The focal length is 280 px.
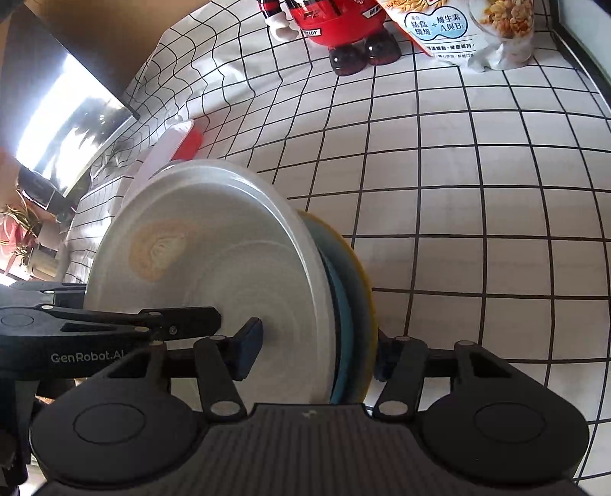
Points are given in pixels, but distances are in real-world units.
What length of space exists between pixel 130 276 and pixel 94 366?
0.062m

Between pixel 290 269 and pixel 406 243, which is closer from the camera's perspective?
pixel 290 269

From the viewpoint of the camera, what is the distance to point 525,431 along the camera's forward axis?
0.126 feet

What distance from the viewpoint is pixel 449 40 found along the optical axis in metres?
0.182

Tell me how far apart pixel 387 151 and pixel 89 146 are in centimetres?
69.7

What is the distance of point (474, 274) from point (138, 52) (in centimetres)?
63.4

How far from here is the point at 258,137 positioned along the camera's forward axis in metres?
0.327

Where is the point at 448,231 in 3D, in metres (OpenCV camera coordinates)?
(0.093, -0.016, 0.177)

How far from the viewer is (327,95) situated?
294 mm

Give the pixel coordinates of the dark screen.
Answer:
(73, 126)

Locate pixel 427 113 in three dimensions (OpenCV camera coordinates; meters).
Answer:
(0.105, -0.127, 0.218)

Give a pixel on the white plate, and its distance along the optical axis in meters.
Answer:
(214, 260), 0.158 meters

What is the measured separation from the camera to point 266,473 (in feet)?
0.123

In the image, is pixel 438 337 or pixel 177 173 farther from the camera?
pixel 438 337

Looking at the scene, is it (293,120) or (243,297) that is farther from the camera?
(293,120)

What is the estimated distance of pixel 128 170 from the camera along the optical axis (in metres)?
0.445

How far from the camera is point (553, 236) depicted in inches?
5.33

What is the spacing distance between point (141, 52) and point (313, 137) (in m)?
0.437

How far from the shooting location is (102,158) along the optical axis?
613mm
